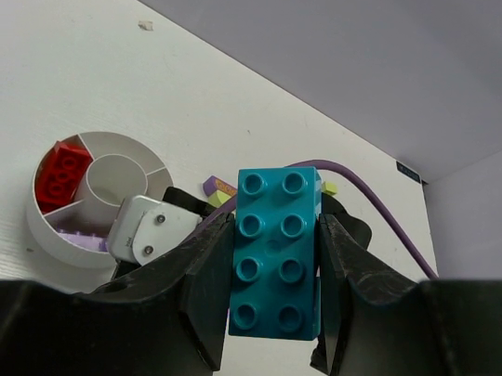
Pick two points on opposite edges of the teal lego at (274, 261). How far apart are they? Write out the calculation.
Real size ≈ 6.2 cm
Edges: (274, 337), (276, 168)
Size in the image = sqrt((276 - 274)^2 + (337 - 168)^2) = 169 px
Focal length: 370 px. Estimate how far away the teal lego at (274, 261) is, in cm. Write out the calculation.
Depth = focal length * real size / size in the image = 370 * 6.2 / 169 = 13.6 cm
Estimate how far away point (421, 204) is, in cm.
102.9
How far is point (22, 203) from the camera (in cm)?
42.8
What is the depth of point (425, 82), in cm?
80.4
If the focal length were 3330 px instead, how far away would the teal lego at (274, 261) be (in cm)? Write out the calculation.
Depth = focal length * real size / size in the image = 3330 * 6.2 / 169 = 122.2 cm
